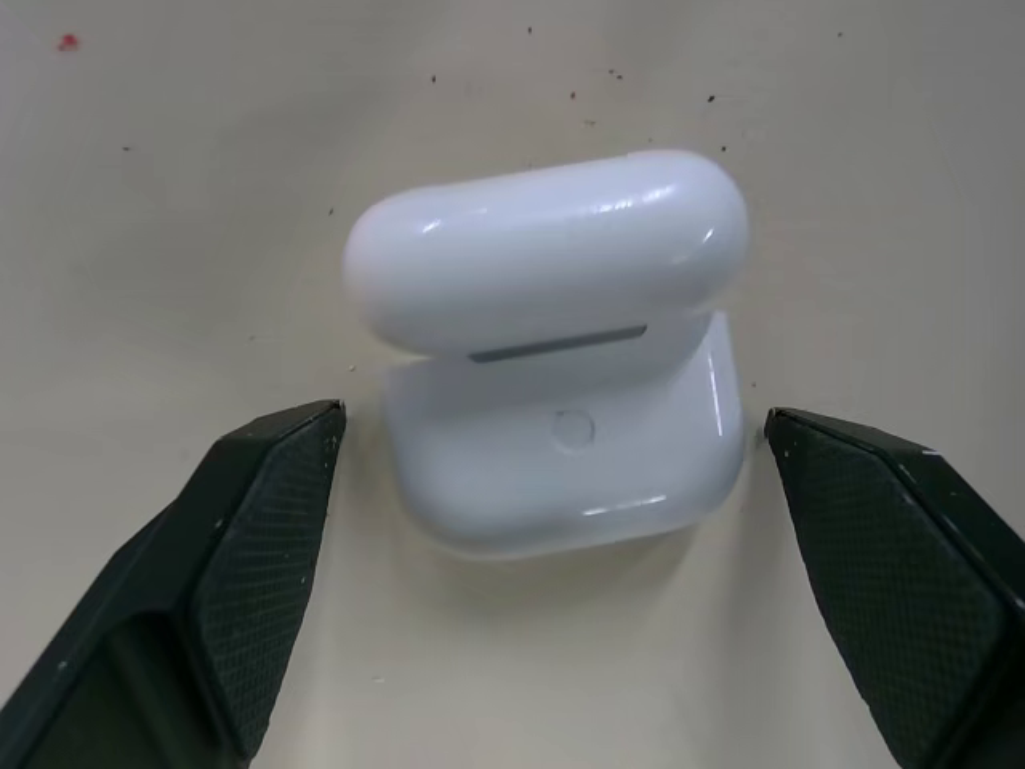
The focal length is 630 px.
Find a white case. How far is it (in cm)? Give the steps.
Pixel: (553, 354)
Opposite edges: (533, 170), (594, 545)
Size in the image = sqrt((594 - 533)^2 + (545 - 170)^2) = 380 px
Physical size ≈ 5.3 cm
Depth = focal length * physical size / size in the image = 630 * 5.3 / 380 = 8.8 cm
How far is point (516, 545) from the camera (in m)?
0.09
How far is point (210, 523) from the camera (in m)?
0.06
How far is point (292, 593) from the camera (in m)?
0.08
